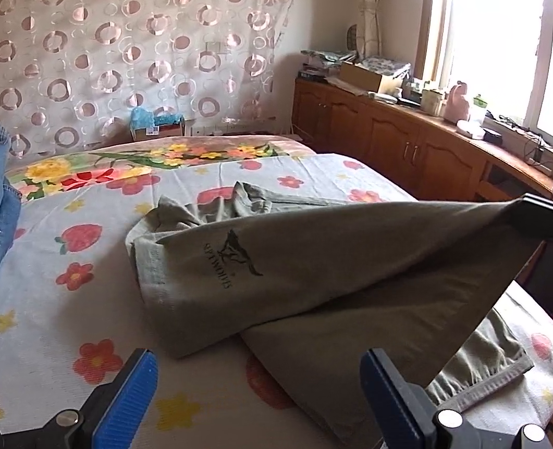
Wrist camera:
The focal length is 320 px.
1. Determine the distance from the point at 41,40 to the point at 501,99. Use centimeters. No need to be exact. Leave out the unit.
245
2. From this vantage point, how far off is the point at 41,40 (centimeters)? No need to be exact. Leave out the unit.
122
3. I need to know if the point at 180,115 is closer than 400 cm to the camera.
Yes.
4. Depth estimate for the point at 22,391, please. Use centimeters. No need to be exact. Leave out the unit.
13
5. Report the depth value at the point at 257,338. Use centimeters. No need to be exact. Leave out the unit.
18
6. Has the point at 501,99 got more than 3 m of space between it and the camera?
No.
